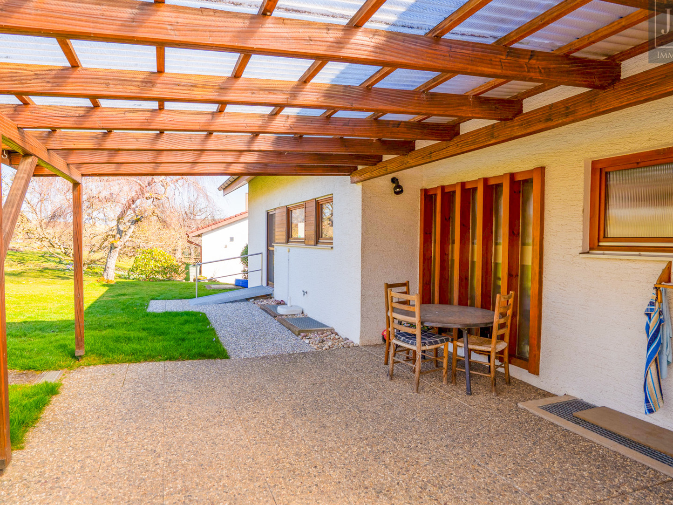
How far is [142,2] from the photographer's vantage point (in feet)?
6.10

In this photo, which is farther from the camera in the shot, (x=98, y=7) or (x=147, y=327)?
(x=147, y=327)

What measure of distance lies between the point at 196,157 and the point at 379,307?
3298 millimetres

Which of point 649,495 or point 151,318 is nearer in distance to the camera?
point 649,495

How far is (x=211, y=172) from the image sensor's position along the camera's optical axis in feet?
18.4

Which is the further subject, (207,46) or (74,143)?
(74,143)

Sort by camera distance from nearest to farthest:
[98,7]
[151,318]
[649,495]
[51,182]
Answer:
[98,7], [649,495], [151,318], [51,182]

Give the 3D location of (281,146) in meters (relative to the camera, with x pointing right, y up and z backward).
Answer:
(-0.61, 1.14, -4.49)

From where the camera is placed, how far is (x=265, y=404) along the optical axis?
3914mm

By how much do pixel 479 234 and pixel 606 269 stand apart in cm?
150

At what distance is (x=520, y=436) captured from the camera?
3.42 m

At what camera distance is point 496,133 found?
3970 mm

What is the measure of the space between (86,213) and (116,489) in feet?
44.1

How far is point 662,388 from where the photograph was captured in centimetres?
346

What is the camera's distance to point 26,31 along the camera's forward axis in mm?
1710

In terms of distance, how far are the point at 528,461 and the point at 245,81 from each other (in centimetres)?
329

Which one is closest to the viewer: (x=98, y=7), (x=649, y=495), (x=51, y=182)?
(x=98, y=7)

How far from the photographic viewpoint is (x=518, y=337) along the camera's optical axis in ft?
15.8

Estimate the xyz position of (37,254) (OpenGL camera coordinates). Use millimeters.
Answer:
(-13232, -88, -17431)

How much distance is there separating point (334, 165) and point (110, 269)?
11318 mm

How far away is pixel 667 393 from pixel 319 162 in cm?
399

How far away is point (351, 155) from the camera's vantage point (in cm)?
547

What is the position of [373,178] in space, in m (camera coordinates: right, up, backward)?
(0.49, 1.03, -5.93)
